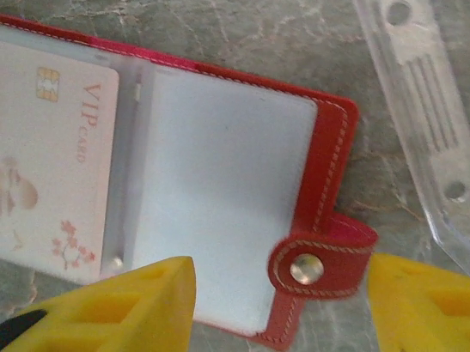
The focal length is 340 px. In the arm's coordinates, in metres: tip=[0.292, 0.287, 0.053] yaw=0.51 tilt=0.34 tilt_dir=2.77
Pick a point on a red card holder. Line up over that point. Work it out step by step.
Red card holder: at (318, 262)
Spot straight below the gripper: (287, 249)
Error right in the image ~ 0.010 m
Error up in the image ~ -0.004 m
Image right, in the arm's axes = (cos(yaw), sin(yaw)) = (cos(0.51), sin(0.51)) = (0.873, 0.488)
Image up, in the arm's axes = (-sin(yaw), cos(yaw)) = (-0.488, 0.873)
Move = error right * image right + error up * image up = 0.010 * (0.873, 0.488) + (-0.004) * (-0.488, 0.873) = (0.011, 0.001) m
Goal = tip + move = (0.292, 0.287) + (0.011, 0.001) = (0.303, 0.288) m
Length of the move = sqrt(0.011**2 + 0.001**2) = 0.011 m
Lined up before moving (within 0.02 m)? 0.011 < 0.02, so yes
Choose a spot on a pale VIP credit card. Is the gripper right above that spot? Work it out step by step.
Pale VIP credit card: at (57, 100)
Spot straight below the gripper: (287, 249)
Error right in the image ~ -0.089 m
Error up in the image ~ 0.045 m
Image right, in the arm's axes = (cos(yaw), sin(yaw)) = (cos(0.51), sin(0.51)) = (0.873, 0.488)
Image up, in the arm's axes = (-sin(yaw), cos(yaw)) = (-0.488, 0.873)
Move = error right * image right + error up * image up = -0.089 * (0.873, 0.488) + 0.045 * (-0.488, 0.873) = (-0.100, -0.004) m
Goal = tip + move = (0.292, 0.287) + (-0.100, -0.004) = (0.192, 0.283) m
Length of the move = sqrt((-0.100)**2 + (-0.004)**2) = 0.100 m
Lined up (within 0.02 m)? 0.100 >= 0.02, so no
